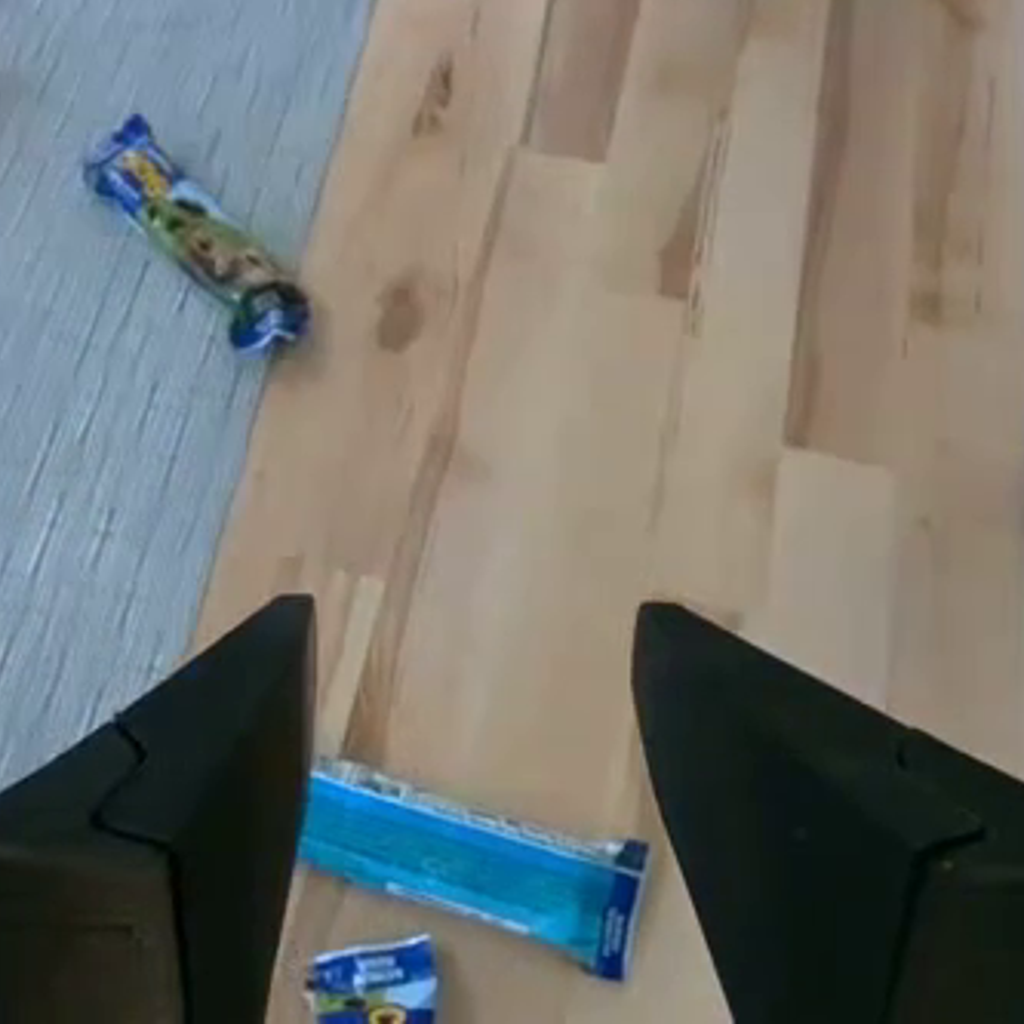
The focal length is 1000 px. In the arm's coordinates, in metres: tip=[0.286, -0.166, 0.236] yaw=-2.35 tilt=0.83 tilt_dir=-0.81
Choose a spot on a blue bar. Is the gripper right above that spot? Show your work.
Blue bar: pixel (472, 853)
Spot straight below the gripper: (410, 880)
Offset right in the picture ≈ 0.019 m
Offset up in the picture ≈ 0.008 m
Picture right, in the arm's axes = (cos(yaw), sin(yaw)) = (cos(-2.35), sin(-2.35)) = (-0.703, -0.711)
Picture up, in the arm's axes = (-sin(yaw), cos(yaw)) = (0.711, -0.703)
Move = offset right * picture right + offset up * picture up = 0.019 * (-0.703, -0.711) + 0.008 * (0.711, -0.703) = (-0.008, -0.019) m
New position = tip + move = (0.286, -0.166) + (-0.008, -0.019) = (0.278, -0.185) m
Length of the move = sqrt((-0.008)^2 + (-0.019)^2) = 0.021 m
Lined up (within 0.02 m)? 0.021 >= 0.02, so no
